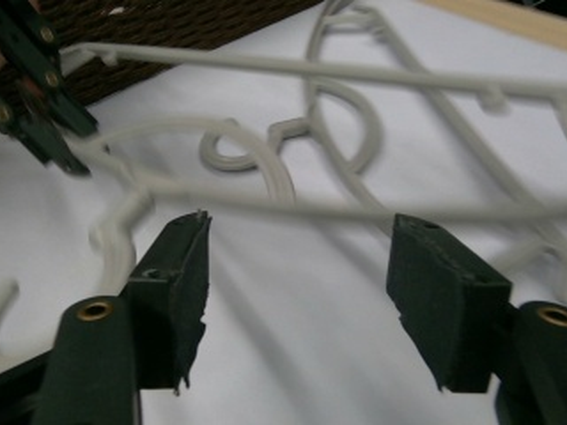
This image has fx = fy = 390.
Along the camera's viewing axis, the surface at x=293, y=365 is 18.8 centimeters out.
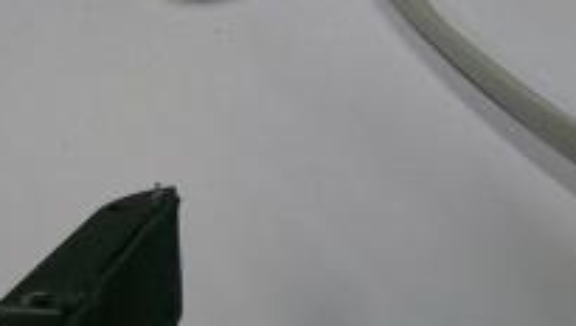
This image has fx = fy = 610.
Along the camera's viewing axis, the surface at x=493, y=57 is 21.8 centimeters out.
